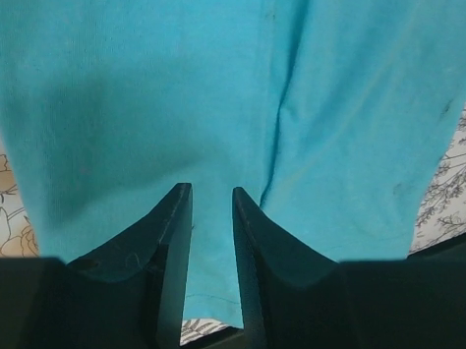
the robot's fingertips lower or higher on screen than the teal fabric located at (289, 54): lower
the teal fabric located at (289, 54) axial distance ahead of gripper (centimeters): 4.7
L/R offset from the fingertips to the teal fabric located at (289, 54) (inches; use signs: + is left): -1.3
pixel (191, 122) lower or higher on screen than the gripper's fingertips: higher
